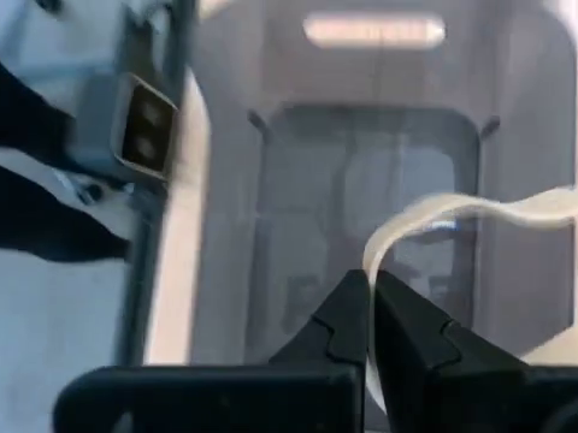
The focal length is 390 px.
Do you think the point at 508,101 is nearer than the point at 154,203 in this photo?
Yes

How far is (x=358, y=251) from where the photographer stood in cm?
20.4

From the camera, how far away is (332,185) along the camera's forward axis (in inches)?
8.28

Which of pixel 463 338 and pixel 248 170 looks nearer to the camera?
pixel 463 338

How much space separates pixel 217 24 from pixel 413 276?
184 millimetres

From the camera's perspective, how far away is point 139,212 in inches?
9.14

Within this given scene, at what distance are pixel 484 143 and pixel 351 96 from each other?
7.6 cm

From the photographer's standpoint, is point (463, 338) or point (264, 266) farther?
point (264, 266)

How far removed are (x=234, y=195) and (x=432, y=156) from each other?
11.0 centimetres

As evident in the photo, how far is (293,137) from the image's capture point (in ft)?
0.714

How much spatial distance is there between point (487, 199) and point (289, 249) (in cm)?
10.7

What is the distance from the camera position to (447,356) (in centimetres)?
5.8

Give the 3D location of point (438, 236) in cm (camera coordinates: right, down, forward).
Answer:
(7.8, 1.0, 19.6)

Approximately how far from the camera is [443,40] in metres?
0.208

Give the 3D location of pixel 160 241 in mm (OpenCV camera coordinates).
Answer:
(-71, 14, 228)

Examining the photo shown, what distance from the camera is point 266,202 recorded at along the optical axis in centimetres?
21.6

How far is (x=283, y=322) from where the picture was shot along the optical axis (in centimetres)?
20.7
